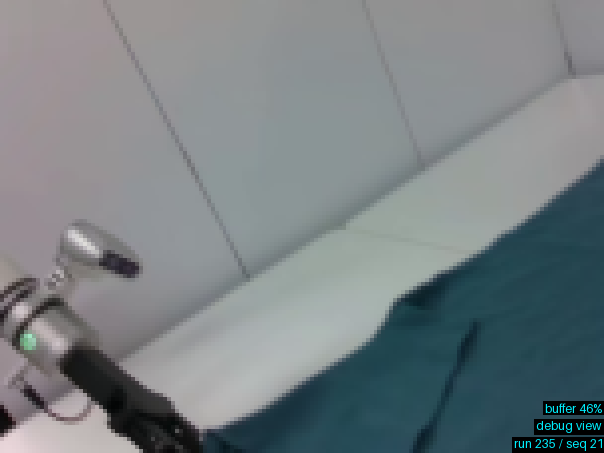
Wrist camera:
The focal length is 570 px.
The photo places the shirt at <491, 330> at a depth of 52.1 cm.
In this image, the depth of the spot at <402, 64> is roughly 101.4 cm.
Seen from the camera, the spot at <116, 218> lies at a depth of 86.2 cm.
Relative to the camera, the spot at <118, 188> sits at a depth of 85.6 cm.
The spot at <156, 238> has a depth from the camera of 89.2 cm.
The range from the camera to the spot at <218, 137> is 90.4 cm.
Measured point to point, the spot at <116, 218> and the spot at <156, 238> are 6.7 cm apart.
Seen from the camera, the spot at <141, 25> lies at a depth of 82.9 cm.
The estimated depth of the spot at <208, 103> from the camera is 88.9 cm.
